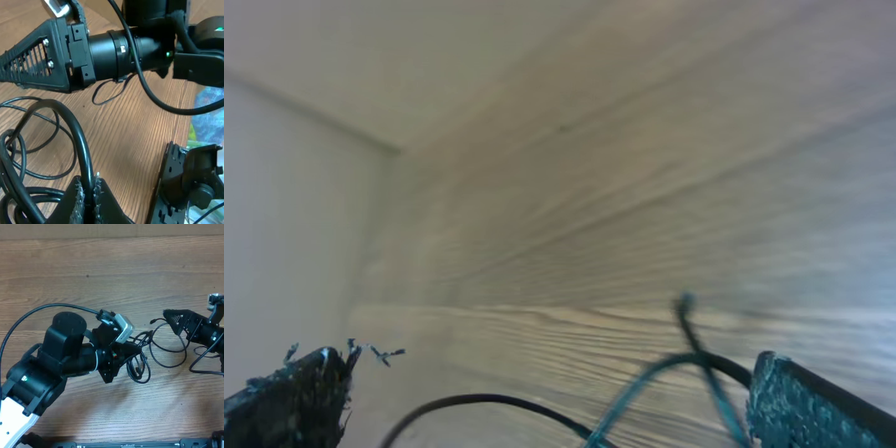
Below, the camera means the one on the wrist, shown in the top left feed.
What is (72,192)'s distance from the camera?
0.241 ft

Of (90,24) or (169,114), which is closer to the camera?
(169,114)

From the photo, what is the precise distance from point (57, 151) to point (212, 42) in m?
0.332

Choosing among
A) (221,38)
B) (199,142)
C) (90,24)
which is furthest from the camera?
(199,142)

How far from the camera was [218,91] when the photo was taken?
0.872 m

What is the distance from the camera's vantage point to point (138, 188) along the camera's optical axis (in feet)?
1.512

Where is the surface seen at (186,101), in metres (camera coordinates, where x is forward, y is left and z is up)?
(0.745, -0.255, 0.034)

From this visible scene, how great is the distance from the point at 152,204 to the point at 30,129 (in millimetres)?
298

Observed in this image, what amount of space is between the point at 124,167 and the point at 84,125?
134 millimetres

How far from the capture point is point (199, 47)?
0.727 feet

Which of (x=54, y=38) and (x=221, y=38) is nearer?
(x=54, y=38)

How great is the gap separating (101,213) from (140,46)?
210 millimetres

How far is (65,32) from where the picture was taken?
19.2 cm

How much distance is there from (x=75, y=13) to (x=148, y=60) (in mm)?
99

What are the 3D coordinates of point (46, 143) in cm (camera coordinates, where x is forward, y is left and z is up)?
(42.0, 13.5, -6.4)

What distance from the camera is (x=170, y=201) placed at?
0.420 m

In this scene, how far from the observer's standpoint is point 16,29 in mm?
575

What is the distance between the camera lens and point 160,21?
0.227 meters

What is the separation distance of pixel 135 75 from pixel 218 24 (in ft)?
1.537

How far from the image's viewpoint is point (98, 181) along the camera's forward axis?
8.4 centimetres

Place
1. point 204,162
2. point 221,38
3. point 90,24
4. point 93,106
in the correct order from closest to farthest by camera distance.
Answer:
point 221,38 → point 204,162 → point 93,106 → point 90,24

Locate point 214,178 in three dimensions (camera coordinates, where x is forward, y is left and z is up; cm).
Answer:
(33.4, -15.6, -10.2)

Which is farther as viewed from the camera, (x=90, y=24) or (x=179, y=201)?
(x=90, y=24)
